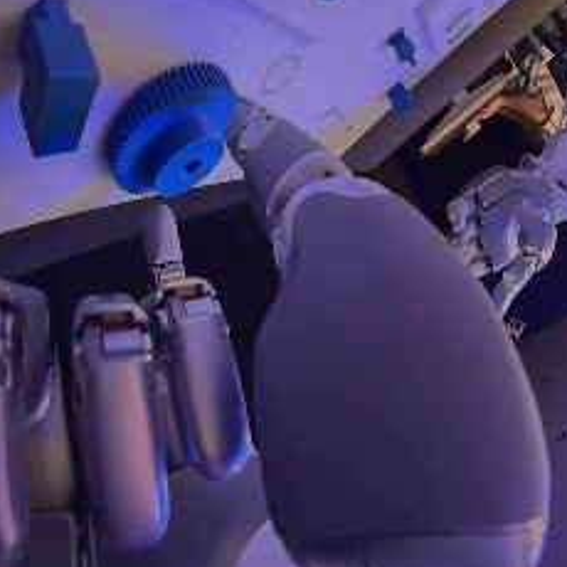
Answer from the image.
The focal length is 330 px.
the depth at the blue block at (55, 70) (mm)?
51 mm.
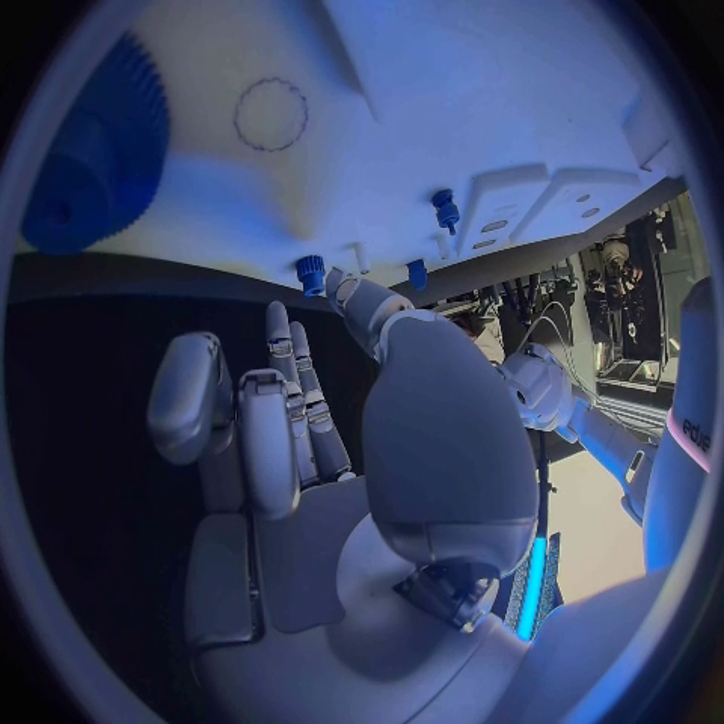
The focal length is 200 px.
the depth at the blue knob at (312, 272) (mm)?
148 mm.
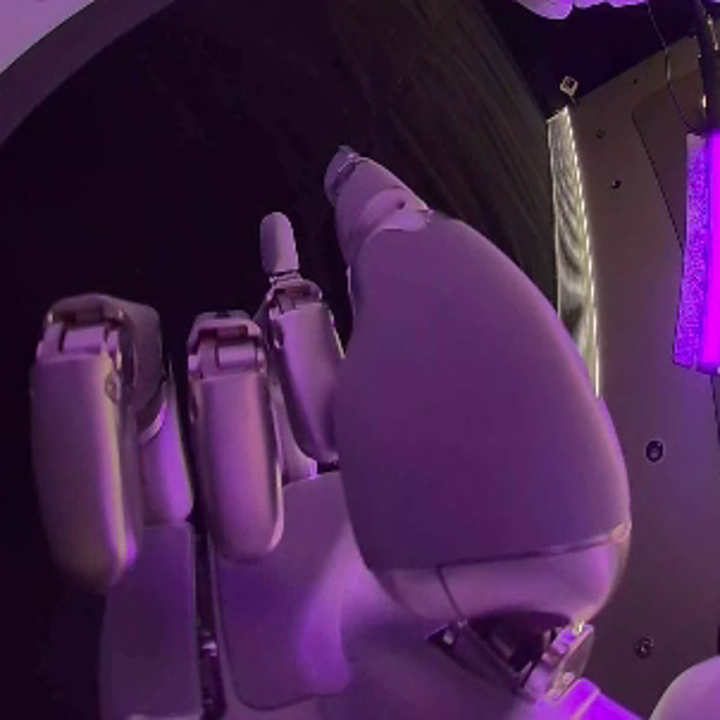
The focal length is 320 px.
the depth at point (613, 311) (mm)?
1561 mm.
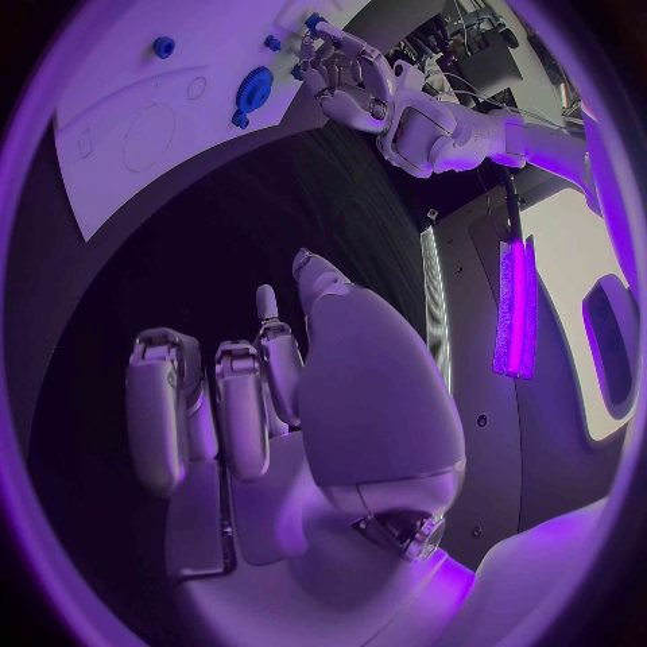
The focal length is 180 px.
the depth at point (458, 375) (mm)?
1414 mm.
